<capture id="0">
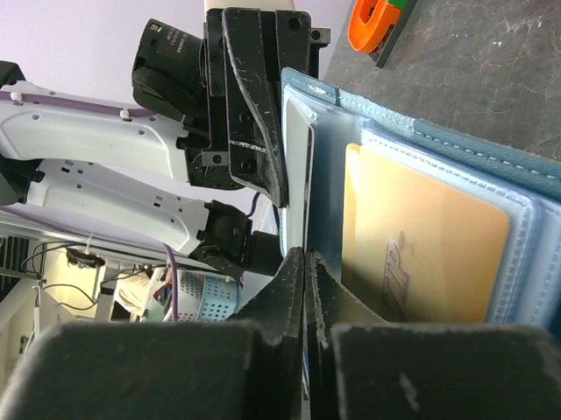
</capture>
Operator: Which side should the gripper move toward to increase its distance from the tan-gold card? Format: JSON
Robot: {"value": "left"}
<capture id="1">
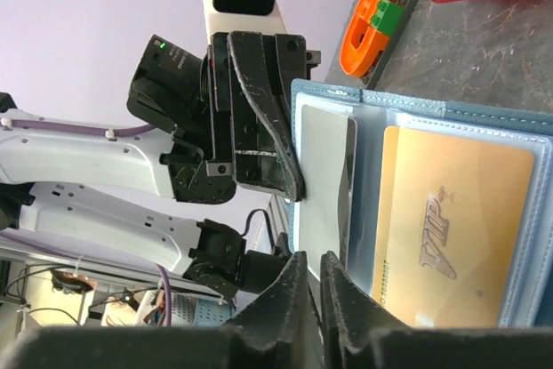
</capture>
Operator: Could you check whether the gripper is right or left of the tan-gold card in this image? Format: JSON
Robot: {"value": "left"}
